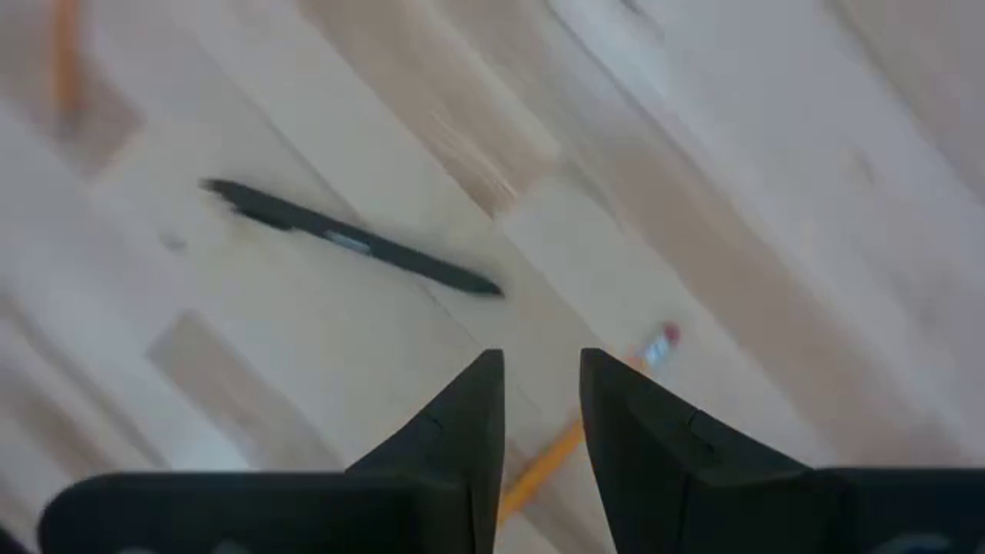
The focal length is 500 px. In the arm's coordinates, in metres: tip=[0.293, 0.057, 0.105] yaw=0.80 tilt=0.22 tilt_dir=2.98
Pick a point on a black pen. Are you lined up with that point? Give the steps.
Black pen: pixel (257, 206)
Where the gripper would land: (552, 277)
Offset right in the picture ~ -0.134 m
Offset up in the picture ~ 0.030 m
Picture right, in the arm's axes = (cos(yaw), sin(yaw)) = (cos(0.80), sin(0.80)) = (0.697, 0.717)
Picture up, in the arm's axes = (-sin(yaw), cos(yaw)) = (-0.717, 0.697)
Move = offset right * picture right + offset up * picture up = -0.134 * (0.697, 0.717) + 0.030 * (-0.717, 0.697) = (-0.115, -0.075) m
Target = tip + move = (0.293, 0.057) + (-0.115, -0.075) = (0.178, -0.018) m
Distance to move = sqrt((-0.115)**2 + (-0.075)**2) = 0.137 m
Lined up (within 0.02 m)? 0.137 >= 0.02, so no
